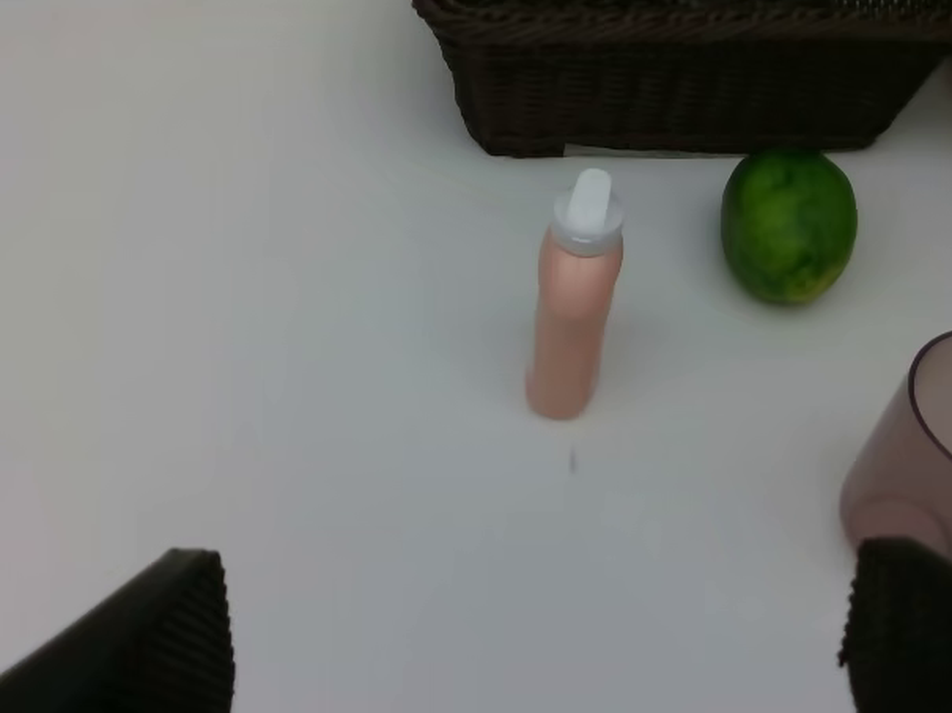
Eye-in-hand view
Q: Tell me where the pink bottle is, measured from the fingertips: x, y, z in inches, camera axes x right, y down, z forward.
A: (0.7, -1.7, 9.6)
